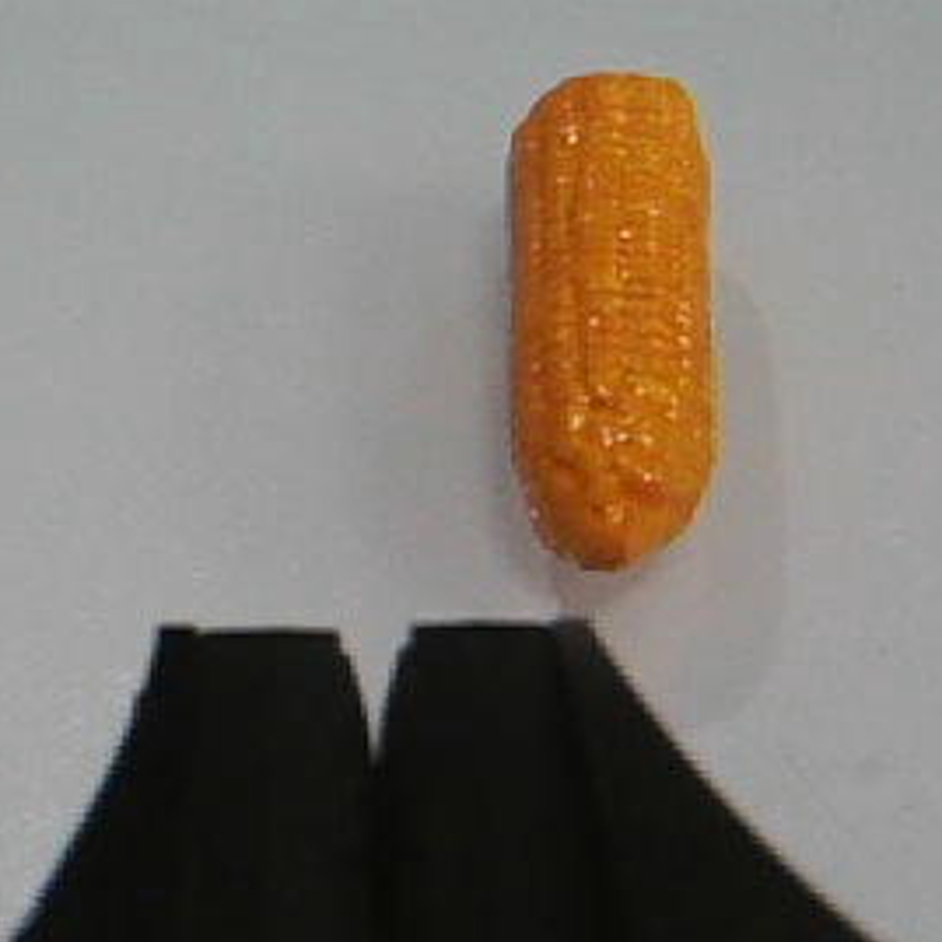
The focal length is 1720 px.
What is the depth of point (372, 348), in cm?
38.2
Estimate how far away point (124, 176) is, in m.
0.444
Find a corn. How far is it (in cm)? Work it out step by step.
Location: (614, 379)
Opposite edges: (511, 323), (707, 320)
Size in pixels = √((707 − 511)² + (323 − 320)²) = 196 px
True size ≈ 3.8 cm
Depth = focal length × true size / size in pixels = 1720 × 3.8 / 196 = 33.3 cm
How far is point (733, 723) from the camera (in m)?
0.295
